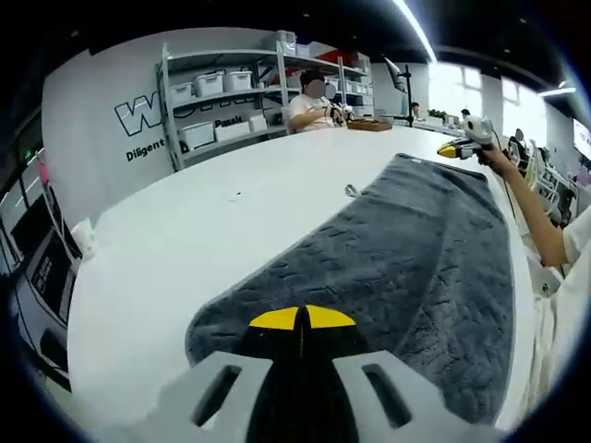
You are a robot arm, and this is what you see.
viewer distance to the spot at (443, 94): 322.1 cm
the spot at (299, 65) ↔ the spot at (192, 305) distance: 371.7 cm
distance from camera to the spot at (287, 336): 7.5 cm
